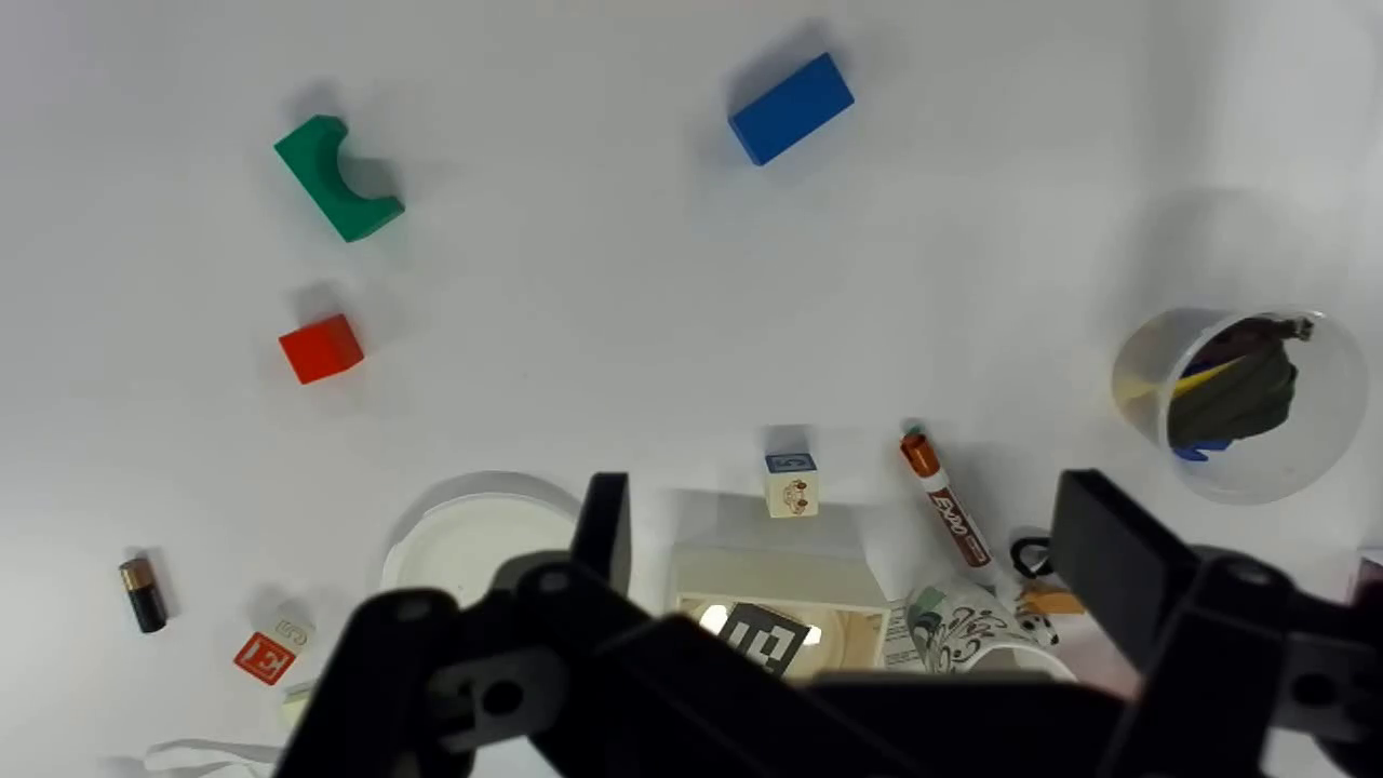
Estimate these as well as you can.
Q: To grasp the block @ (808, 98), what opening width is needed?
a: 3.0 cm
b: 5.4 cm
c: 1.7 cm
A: a
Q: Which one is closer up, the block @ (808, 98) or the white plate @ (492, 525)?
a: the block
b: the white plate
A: a
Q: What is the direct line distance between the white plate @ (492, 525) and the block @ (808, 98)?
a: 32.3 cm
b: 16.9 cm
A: a
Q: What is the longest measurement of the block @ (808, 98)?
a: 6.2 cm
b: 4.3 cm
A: a
